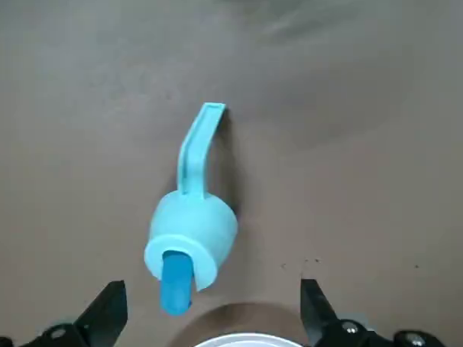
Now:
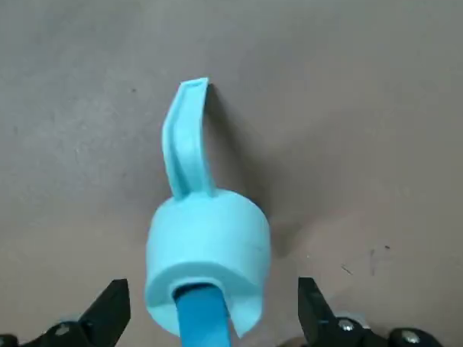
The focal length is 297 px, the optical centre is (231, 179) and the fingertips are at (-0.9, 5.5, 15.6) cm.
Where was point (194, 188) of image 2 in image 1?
[193, 189]
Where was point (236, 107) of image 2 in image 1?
[241, 129]
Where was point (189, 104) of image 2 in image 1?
[207, 122]
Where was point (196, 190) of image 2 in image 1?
[194, 191]
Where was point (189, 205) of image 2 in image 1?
[187, 199]
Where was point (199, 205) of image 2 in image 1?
[194, 201]
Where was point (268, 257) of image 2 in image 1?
[231, 247]
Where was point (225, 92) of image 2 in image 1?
[236, 116]
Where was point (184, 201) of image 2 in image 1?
[184, 196]
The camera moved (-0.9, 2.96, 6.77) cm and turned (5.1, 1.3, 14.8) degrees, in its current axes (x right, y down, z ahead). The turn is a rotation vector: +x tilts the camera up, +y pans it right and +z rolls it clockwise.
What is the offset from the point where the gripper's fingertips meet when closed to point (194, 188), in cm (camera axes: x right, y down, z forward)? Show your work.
In image 1: (193, 189)
Lens distortion: small
Without the rotation = (193, 189) rotated by (-5.1, -1.3, -14.8) degrees = (193, 226)
Parallax in y = 226 - 188 = 38 px
Pixels from centre = 226 - 179 = 47 px
Depth = (focal length · move down - pixels from centre · move ahead) / parallax = (297 · 2.96 - 47 · 6.77) / 38 = (879.12 - 318.19) / 38 = 560.93 / 38 = 14.8 cm
Right of the camera = (x - centre x) · depth / focal length = (194 - 231) · 14.8 / 297 = -1.8 cm
Down from the camera = (y - centre y) · depth / focal length = (188 - 179) · 14.8 / 297 = 0.4 cm
From the fingertips = (right, down, depth) - fingertips = (-1.8, 0.4, 14.8) - (-0.9, 5.5, 15.6) = (-0.9, -5.1, -0.8) cm
Between the fingers? no
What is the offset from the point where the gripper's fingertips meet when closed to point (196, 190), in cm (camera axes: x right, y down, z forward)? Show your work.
In image 1: (194, 191)
Lens distortion: small
Without the rotation = (194, 191) rotated by (-5.1, -1.3, -14.8) degrees = (195, 228)
Parallax in y = 228 - 190 = 38 px
Pixels from centre = 228 - 179 = 49 px
Depth = (focal length · move down - pixels from centre · move ahead) / parallax = (297 · 2.96 - 49 · 6.77) / 38 = (879.12 - 331.73) / 38 = 547.39 / 38 = 14.4 cm
Right of the camera = (x - centre x) · depth / focal length = (196 - 231) · 14.4 / 297 = -1.7 cm
Down from the camera = (y - centre y) · depth / focal length = (190 - 179) · 14.4 / 297 = 0.5 cm
From the fingertips = (right, down, depth) - fingertips = (-1.7, 0.5, 14.4) - (-0.9, 5.5, 15.6) = (-0.8, -5.0, -1.2) cm
Between the fingers? no
